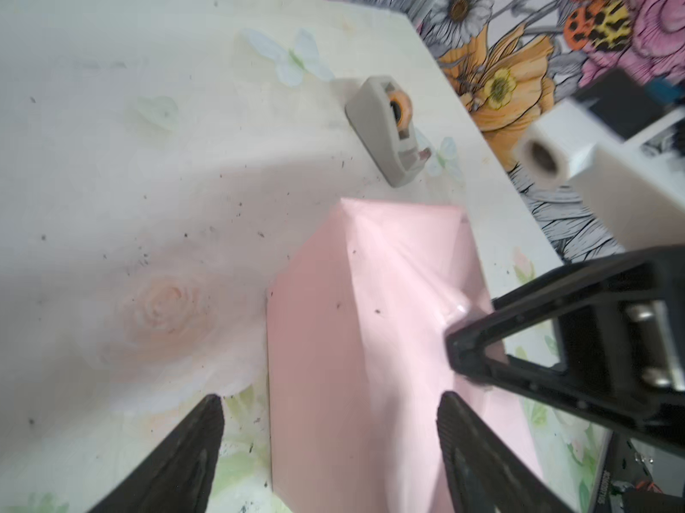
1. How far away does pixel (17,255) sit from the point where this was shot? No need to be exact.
The depth is 16 cm.
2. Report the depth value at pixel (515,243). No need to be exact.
Approximately 46 cm.
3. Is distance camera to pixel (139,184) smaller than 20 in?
Yes
